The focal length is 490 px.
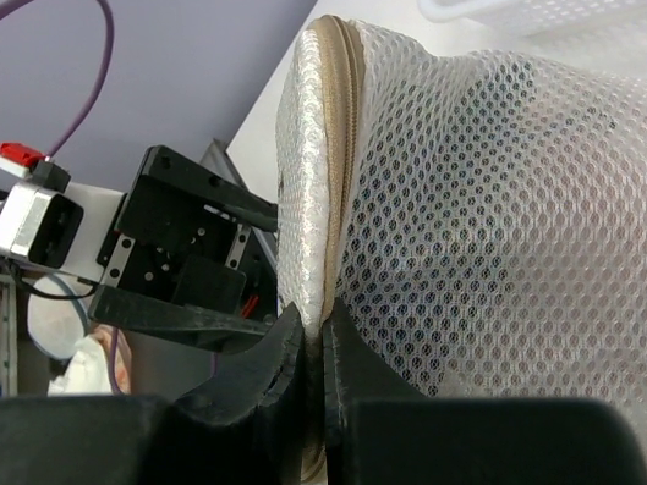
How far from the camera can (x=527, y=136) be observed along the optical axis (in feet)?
0.583

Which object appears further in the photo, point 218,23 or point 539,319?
point 218,23

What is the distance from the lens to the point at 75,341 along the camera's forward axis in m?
0.877

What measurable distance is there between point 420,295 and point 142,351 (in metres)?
0.790

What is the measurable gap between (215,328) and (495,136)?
7.76 inches

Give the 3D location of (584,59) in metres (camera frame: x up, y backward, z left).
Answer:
(0.149, -0.386, -0.212)

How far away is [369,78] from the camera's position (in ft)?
0.465

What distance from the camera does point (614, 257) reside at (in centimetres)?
17.3

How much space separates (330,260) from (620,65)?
359 millimetres

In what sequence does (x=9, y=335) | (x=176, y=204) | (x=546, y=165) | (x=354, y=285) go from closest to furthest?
(x=354, y=285)
(x=546, y=165)
(x=176, y=204)
(x=9, y=335)

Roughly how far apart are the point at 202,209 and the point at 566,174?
0.236m

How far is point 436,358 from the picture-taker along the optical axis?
5.98 inches

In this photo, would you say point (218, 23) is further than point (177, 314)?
Yes

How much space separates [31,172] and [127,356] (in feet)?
2.115

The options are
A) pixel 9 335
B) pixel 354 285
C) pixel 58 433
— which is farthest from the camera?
pixel 9 335

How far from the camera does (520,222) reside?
16.2 centimetres

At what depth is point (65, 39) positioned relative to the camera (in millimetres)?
630

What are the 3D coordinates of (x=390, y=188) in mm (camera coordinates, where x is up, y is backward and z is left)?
(17, -154, -21)

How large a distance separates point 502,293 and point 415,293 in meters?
0.032

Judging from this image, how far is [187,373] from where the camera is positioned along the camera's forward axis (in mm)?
720

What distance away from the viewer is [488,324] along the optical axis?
15.8 cm

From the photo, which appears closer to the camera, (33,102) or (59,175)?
(59,175)

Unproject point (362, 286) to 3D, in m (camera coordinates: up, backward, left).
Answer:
(-0.013, -0.147, -0.012)
